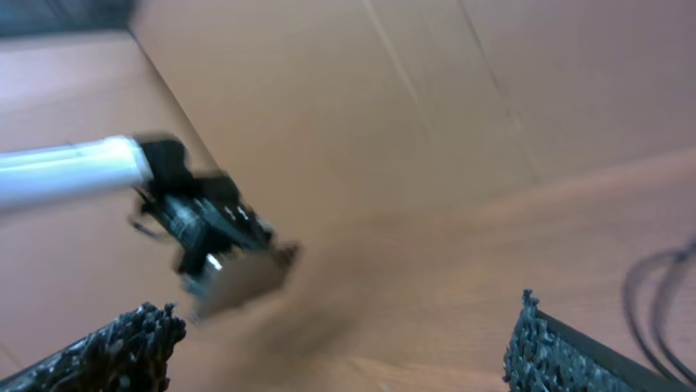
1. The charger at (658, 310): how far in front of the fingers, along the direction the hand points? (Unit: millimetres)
160 millimetres.
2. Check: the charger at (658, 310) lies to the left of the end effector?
No.
